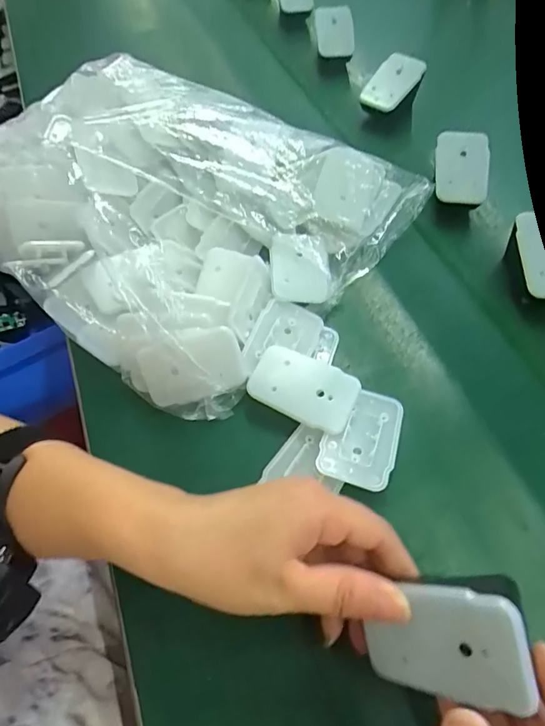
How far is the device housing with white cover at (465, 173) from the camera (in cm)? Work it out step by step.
Edge pixels: (462, 131), (462, 205)
Real size ≈ 6.2 cm
Apparent size = 205 - 131 = 74 px
Focal length ≈ 470 px
Distance = focal length · real size / apparent size = 470 · 6.2 / 74 = 39.4 cm
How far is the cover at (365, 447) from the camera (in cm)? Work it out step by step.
Edge pixels: (376, 393), (346, 483)
Real size ≈ 6.0 cm
Apparent size = √((376 - 346)² + (483 - 393)²) = 95 px
Distance = focal length · real size / apparent size = 470 · 6.0 / 95 = 29.7 cm
